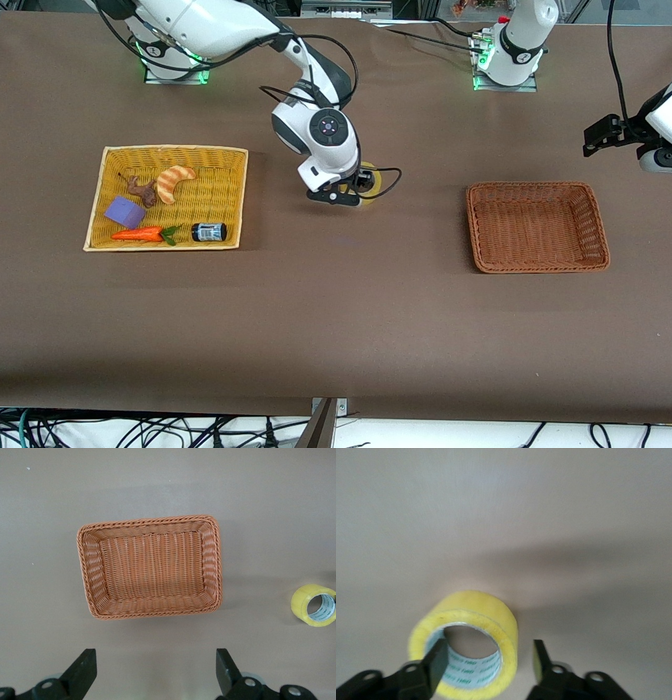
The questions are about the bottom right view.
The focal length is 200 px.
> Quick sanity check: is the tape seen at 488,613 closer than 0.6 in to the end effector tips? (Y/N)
N
